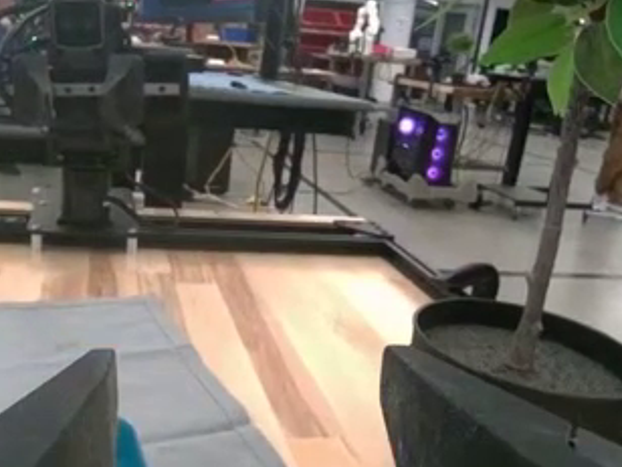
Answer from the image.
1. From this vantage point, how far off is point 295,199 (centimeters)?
172.8 cm or so.
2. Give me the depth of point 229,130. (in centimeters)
It's 123.1 cm away.
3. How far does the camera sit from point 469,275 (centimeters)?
72.2 cm or so.
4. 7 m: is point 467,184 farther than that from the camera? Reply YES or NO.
NO
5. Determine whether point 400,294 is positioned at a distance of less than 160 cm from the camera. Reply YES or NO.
YES
